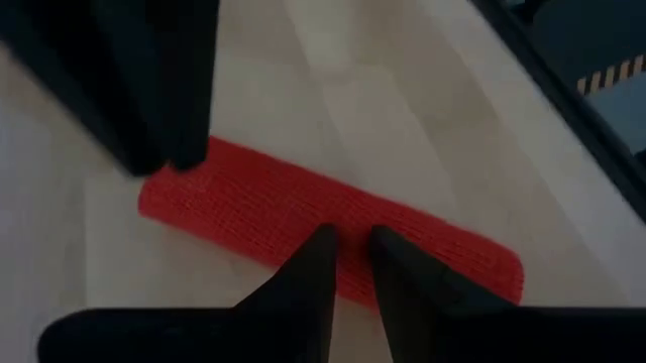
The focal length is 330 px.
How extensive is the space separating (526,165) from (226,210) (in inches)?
5.36

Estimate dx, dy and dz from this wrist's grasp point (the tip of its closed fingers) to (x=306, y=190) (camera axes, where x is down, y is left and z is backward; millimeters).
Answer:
(-17, 17, -9)

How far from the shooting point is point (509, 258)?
4.39 inches

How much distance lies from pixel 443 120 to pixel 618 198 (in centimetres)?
8.4

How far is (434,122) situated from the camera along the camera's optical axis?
0.163m

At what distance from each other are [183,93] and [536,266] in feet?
0.474

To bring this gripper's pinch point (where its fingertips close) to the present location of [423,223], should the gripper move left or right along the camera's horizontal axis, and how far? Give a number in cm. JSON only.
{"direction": "right", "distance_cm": 2.5}

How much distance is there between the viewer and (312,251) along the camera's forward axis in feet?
0.273

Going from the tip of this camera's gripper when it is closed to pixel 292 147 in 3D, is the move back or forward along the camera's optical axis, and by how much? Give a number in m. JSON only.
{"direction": "forward", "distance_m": 0.049}

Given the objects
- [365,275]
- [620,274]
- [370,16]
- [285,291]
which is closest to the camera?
[285,291]

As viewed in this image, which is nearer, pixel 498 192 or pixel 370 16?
pixel 498 192

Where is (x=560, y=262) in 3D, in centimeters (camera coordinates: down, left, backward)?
(3.3, -9.8, -13.4)

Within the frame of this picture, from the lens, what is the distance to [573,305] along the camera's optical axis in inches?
5.02

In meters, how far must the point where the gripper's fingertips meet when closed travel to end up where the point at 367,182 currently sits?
0.047

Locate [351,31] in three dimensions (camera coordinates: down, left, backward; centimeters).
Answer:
(-8.9, -1.5, -19.0)

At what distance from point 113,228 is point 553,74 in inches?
9.16

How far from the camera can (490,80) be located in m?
0.174

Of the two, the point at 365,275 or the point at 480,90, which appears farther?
the point at 480,90

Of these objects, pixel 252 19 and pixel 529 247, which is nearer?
pixel 529 247

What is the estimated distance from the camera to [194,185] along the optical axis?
119 mm

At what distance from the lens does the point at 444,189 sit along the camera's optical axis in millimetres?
149

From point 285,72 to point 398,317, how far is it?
142 mm

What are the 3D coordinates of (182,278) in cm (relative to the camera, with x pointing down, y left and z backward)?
(3.9, 5.9, -13.4)

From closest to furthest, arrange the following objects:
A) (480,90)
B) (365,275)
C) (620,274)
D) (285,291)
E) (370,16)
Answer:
1. (285,291)
2. (365,275)
3. (620,274)
4. (480,90)
5. (370,16)

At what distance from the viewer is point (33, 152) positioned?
159 mm

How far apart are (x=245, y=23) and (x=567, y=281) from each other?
8.20 inches

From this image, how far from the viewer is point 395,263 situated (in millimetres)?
80
